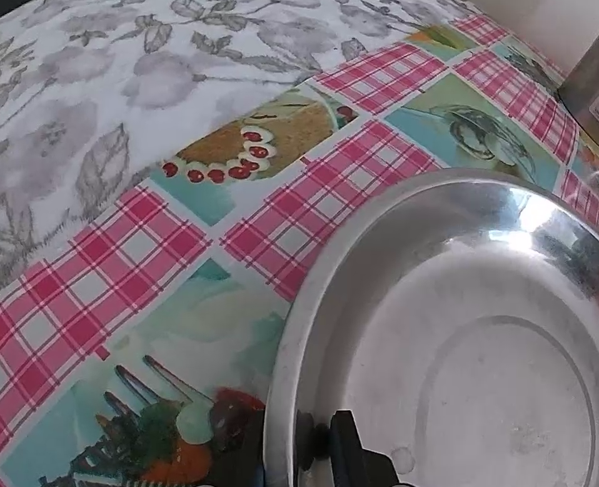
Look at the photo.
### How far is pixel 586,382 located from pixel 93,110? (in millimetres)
Approximately 301 mm.

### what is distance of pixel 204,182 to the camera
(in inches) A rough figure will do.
Its depth is about 7 in.

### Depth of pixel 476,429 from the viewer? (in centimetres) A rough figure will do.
Close to 13 cm.

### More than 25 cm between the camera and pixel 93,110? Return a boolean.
false

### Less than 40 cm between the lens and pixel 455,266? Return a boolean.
true

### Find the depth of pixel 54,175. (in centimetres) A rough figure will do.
It's 16 cm away.

